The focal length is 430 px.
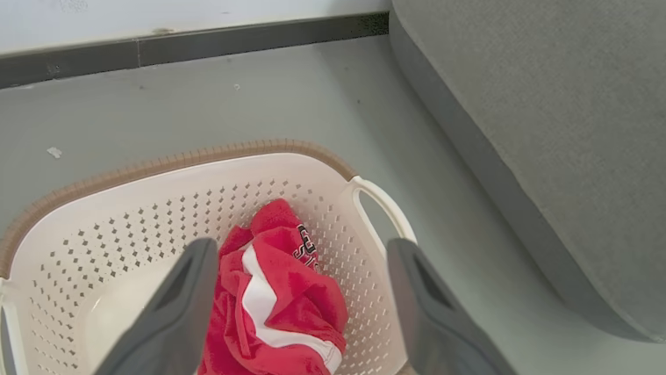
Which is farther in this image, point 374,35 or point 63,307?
point 374,35

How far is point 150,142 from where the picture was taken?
51.2cm

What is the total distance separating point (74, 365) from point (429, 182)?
464 mm

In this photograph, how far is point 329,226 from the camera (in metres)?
0.421

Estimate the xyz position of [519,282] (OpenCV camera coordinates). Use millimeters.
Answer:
(240, 123, 562)

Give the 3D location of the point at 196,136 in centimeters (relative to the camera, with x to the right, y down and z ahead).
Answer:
(-17.0, -6.3, 53.5)

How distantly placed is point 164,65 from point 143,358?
22.75 inches

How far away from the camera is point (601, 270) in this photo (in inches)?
17.56

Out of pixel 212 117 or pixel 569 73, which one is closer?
pixel 569 73

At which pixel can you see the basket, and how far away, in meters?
[102,228], 0.342 meters

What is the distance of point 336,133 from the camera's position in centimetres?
60.3

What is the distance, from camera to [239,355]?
1.020 ft

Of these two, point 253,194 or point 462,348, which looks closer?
point 462,348

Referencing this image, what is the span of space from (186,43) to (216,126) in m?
0.126

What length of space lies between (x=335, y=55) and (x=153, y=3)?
0.285 meters

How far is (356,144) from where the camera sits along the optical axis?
1.978ft

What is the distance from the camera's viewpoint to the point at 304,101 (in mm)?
618

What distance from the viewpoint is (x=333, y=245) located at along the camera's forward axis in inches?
16.90
